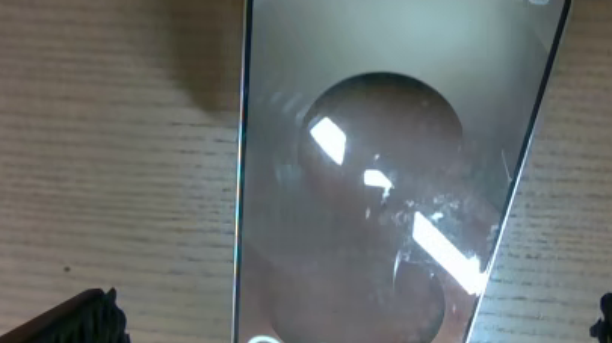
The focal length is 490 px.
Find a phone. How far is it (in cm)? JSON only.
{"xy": [398, 58], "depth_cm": 12.4}
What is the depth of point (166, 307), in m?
0.17
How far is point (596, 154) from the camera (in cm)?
14.2
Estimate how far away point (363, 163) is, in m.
0.13
